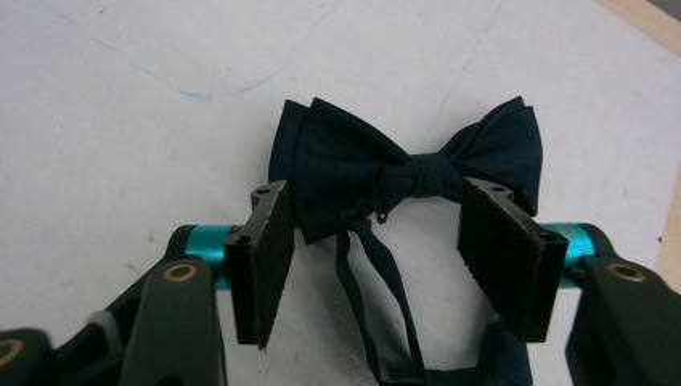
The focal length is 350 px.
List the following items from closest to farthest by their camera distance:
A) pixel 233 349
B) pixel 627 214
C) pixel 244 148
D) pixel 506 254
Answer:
1. pixel 506 254
2. pixel 233 349
3. pixel 244 148
4. pixel 627 214

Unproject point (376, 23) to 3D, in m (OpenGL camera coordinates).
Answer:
(0.018, 0.085, -0.176)

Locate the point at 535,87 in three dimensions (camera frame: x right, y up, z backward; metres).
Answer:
(0.103, 0.055, -0.183)

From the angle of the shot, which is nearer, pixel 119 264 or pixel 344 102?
pixel 119 264

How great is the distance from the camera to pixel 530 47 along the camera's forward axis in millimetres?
191

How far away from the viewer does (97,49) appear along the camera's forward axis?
144 mm

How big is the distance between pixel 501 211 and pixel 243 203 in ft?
0.305

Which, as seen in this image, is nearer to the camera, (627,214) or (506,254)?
(506,254)

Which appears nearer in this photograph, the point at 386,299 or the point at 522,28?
the point at 386,299

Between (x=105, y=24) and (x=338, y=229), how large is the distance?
0.442 ft

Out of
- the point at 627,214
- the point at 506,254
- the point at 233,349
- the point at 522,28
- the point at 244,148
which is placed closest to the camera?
the point at 506,254

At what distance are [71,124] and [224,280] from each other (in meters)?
0.108

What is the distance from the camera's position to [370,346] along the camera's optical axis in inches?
4.83

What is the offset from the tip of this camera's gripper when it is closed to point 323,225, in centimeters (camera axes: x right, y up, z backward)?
(-1.4, -0.5, -0.4)

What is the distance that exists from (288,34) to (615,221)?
180 mm

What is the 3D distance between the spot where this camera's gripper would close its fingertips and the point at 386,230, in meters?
0.033

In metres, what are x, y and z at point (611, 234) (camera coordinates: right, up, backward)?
(0.128, -0.020, -0.163)

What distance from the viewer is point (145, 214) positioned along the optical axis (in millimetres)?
128

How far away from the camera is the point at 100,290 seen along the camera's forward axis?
118 mm

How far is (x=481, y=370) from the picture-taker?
121mm

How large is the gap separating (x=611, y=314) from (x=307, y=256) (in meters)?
0.096

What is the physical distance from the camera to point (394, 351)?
12.9 cm

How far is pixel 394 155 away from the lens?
0.382ft

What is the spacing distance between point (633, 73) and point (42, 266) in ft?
0.977

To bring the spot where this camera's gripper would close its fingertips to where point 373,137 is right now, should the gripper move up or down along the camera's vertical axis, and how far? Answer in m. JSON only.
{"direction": "up", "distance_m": 0.024}

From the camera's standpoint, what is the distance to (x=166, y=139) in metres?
0.138

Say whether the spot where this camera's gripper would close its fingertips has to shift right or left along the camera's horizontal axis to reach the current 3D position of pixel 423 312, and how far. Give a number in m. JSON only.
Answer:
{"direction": "right", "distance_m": 0.024}
